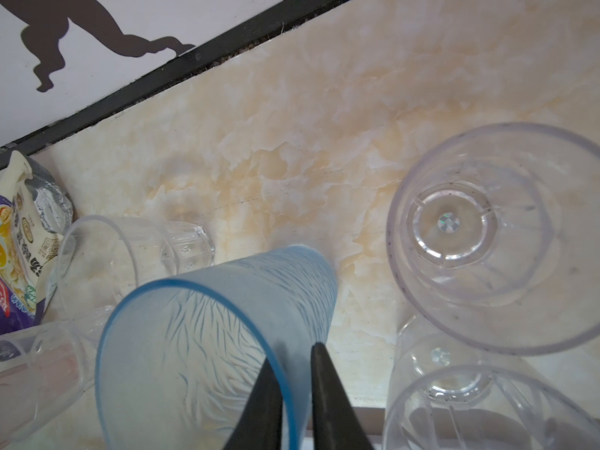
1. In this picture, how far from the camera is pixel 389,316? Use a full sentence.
The distance between the lens and pixel 389,316 is 20.0 cm.
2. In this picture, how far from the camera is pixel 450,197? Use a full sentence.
The distance between the lens and pixel 450,197 is 18.1 cm.
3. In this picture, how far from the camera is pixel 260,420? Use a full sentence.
The distance between the lens and pixel 260,420 is 6.3 cm.
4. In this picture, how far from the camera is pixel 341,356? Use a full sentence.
The distance between the lens and pixel 341,356 is 21.3 cm.
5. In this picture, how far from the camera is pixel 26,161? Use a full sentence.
The distance between the lens and pixel 26,161 is 29.4 cm.
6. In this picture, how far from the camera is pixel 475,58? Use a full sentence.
The distance between the lens and pixel 475,58 is 17.1 cm.
